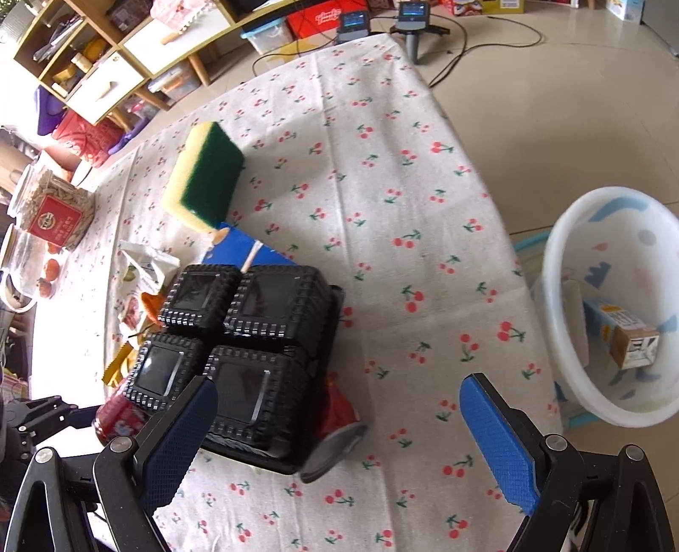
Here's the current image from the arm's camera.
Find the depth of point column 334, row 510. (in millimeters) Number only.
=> 162
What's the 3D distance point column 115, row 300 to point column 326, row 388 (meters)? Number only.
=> 0.288
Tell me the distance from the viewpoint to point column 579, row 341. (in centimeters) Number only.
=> 24.4
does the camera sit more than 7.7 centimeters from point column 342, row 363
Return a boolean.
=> True
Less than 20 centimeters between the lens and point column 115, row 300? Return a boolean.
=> False
